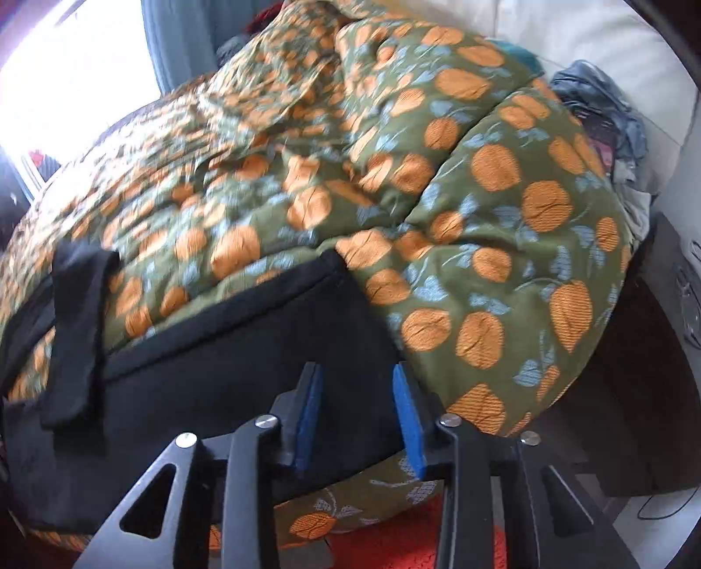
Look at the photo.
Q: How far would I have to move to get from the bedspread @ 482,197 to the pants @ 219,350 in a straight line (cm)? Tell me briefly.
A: Roughly 20.7 centimeters in a straight line.
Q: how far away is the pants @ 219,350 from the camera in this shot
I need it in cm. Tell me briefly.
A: 15.5 centimeters.
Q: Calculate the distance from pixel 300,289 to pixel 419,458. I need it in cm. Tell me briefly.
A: Somewhere around 12.7 centimeters.
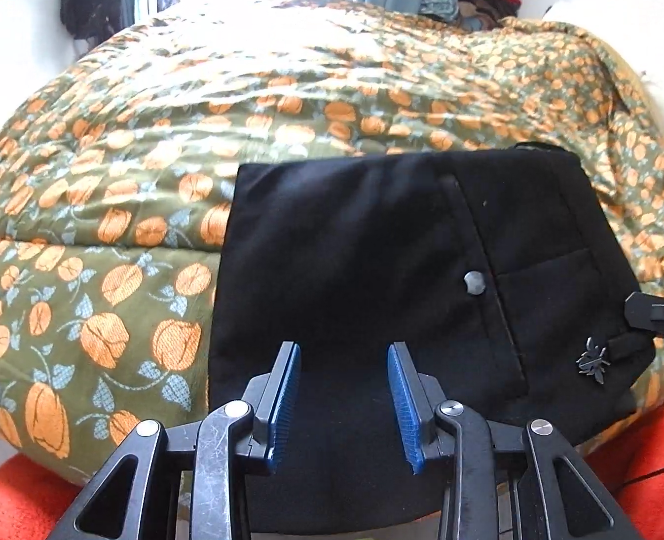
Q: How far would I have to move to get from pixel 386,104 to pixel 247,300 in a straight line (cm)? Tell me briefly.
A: Roughly 37.9 centimeters in a straight line.
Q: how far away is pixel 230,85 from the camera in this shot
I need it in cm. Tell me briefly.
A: 38.4 centimeters.
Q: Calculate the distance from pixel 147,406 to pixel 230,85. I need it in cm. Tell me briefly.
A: Somewhere around 43.7 centimeters.
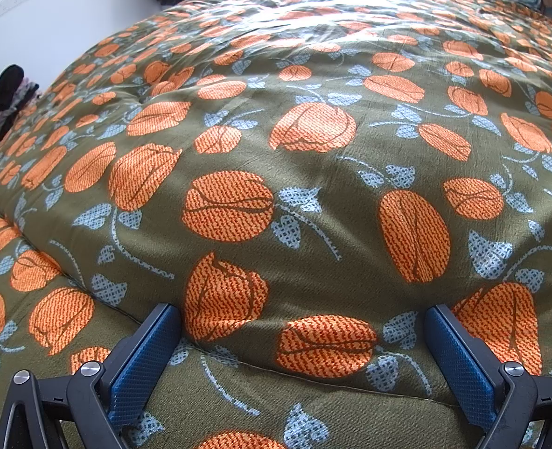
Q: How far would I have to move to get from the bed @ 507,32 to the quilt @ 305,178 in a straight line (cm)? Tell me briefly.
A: Roughly 64.1 centimeters in a straight line.
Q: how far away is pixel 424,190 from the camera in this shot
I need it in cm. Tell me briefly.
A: 11.0 centimeters.
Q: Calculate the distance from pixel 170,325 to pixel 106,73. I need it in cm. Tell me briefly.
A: Somewhere around 40.1 centimeters.
